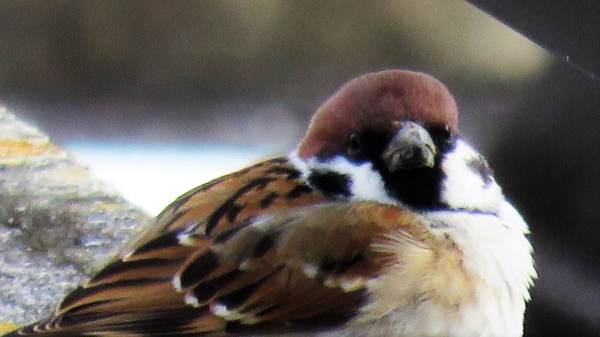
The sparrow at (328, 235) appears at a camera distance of 169 mm.
